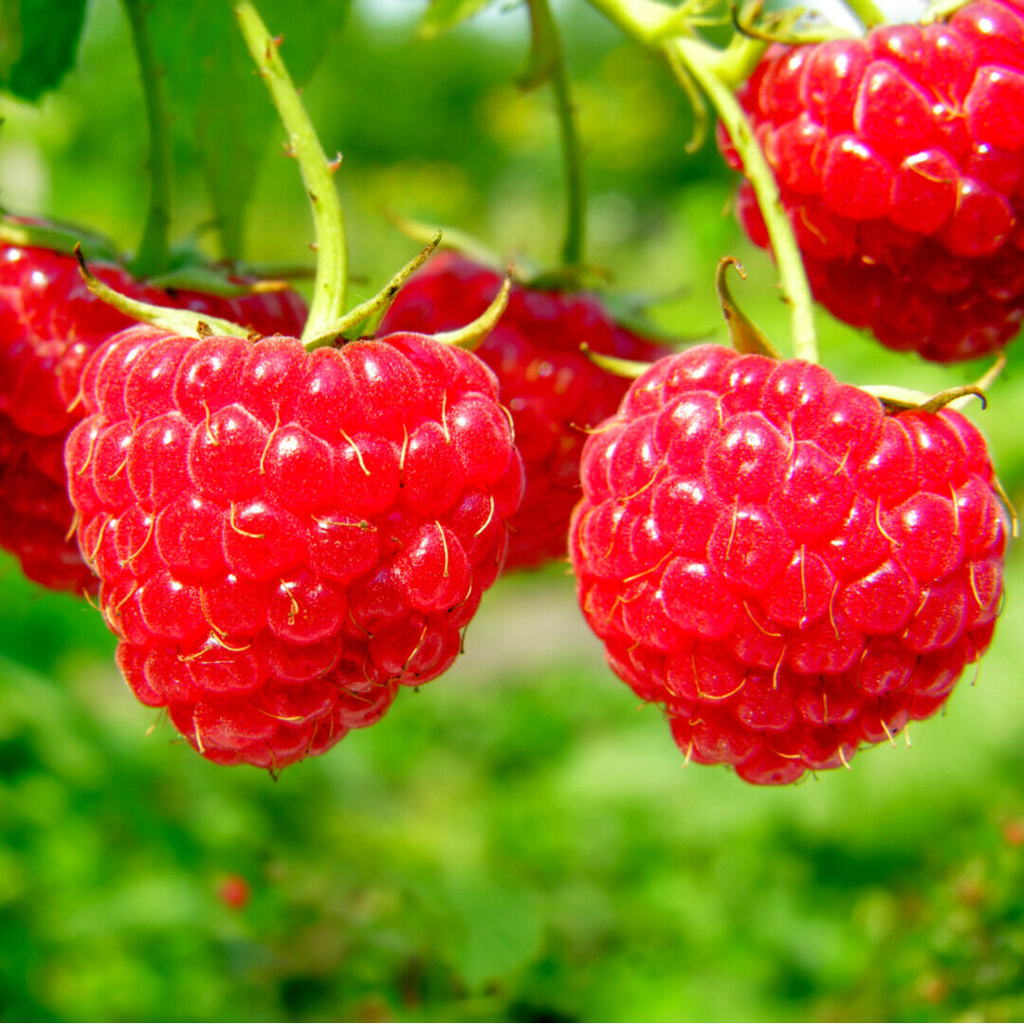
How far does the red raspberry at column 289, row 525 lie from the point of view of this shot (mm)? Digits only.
81

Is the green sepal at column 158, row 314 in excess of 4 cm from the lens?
yes

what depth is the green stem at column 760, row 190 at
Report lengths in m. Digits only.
0.090

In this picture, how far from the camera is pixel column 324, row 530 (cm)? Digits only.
8.1

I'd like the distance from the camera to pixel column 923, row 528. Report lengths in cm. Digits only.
8.5

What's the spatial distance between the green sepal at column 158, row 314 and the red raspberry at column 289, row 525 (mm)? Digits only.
13

